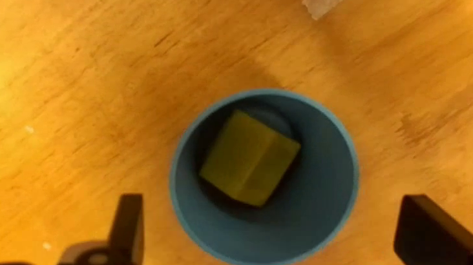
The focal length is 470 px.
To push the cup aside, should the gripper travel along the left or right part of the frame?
right
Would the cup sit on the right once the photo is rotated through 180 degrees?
no
